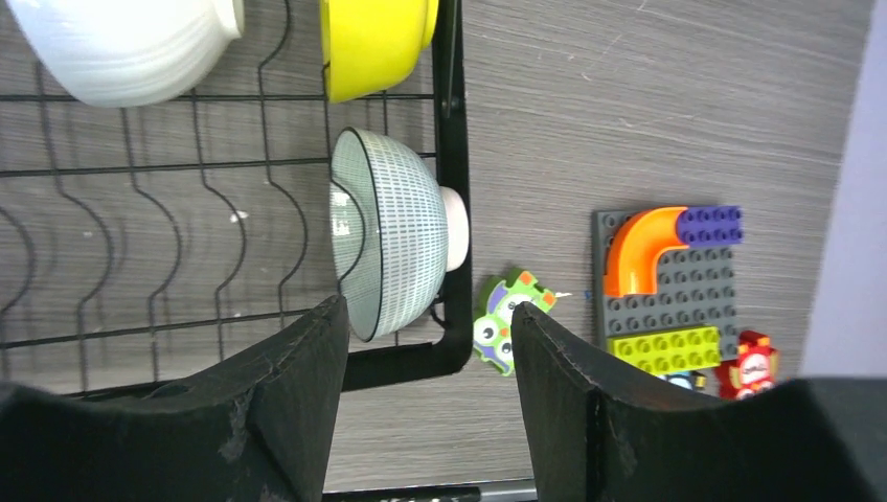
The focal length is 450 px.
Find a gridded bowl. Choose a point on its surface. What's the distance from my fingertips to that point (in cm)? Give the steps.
Where the fingertips would meet: at (428, 311), depth ≈ 14.9 cm
Gridded bowl: at (386, 203), depth ≈ 19.4 cm
Forward = object depth − fingertip depth = 19.4 − 14.9 = 4.5 cm
Right of the fingertips ≈ -1.9 cm
Down from the fingertips ≈ -4.1 cm
Straight-line distance = √(forward² + right² + down²) = √(4.5² + (-1.9)² + (-4.1)²) = 6.4 cm
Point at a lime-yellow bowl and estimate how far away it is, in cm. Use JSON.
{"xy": [377, 31], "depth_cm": 19.4}
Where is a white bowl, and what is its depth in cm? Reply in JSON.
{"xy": [128, 51], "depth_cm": 17.1}
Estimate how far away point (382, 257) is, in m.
0.195
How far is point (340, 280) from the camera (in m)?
0.289
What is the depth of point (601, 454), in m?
0.069
